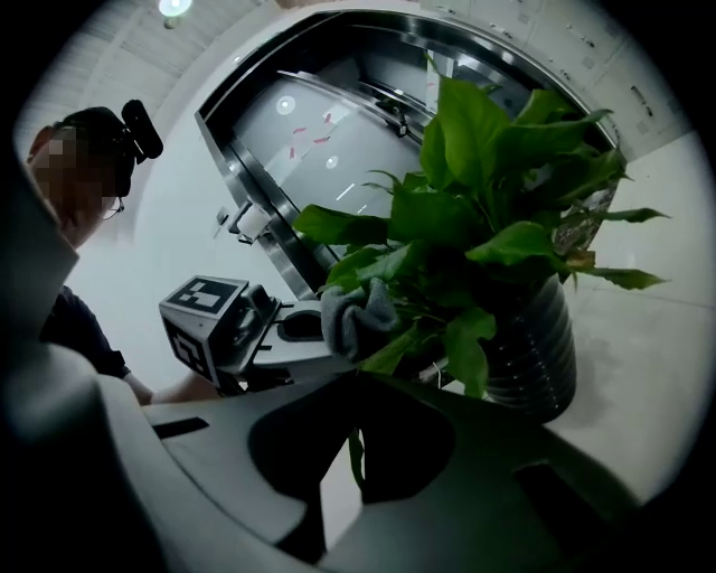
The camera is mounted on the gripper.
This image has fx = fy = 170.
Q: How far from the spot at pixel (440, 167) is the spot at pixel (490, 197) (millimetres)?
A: I get 74 mm.
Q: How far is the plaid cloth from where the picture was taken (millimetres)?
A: I can't tell, because I don't see any plaid cloth.
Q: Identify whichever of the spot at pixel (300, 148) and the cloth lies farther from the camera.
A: The spot at pixel (300, 148) is further away.
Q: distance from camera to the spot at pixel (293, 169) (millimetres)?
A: Its depth is about 867 mm.
